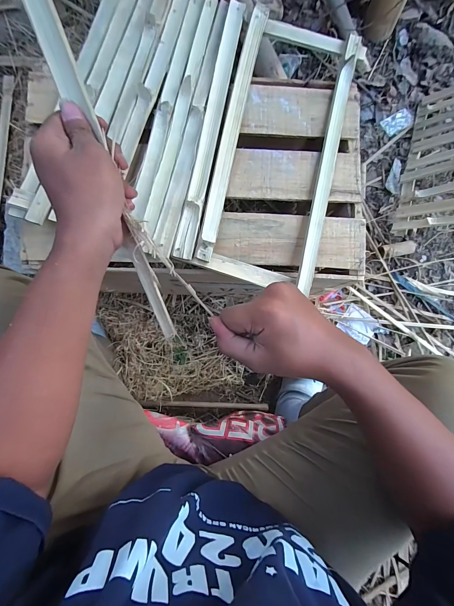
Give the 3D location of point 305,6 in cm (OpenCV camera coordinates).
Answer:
(24.9, -94.4, 90.8)

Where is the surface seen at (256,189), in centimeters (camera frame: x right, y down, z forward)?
(5.1, -19.9, 50.1)

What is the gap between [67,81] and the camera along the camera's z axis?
249mm

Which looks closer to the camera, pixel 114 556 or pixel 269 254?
pixel 114 556

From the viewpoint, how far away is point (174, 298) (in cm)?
81.4

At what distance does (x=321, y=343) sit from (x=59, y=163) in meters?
0.26

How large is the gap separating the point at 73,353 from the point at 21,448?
8.7 cm

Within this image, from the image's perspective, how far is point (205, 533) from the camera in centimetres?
28.8

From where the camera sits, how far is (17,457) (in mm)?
244

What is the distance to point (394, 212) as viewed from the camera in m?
0.84

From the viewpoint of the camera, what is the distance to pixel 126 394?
0.44m

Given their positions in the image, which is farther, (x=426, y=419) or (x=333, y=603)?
(x=426, y=419)

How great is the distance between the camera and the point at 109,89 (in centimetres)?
48.6

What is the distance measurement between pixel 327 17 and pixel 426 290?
2.878ft

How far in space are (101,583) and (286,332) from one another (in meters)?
0.21

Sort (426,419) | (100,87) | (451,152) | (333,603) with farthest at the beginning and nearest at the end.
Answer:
(451,152) → (100,87) → (426,419) → (333,603)

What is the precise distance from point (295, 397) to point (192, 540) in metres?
0.49

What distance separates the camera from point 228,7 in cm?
51.7

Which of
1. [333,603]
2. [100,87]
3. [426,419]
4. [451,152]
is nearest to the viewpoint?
[333,603]

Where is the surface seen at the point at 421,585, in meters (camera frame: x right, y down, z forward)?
(0.163, 0.236, 0.239)

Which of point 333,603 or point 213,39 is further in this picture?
point 213,39

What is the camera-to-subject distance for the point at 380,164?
2.881ft

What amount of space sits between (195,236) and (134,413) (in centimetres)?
29.6
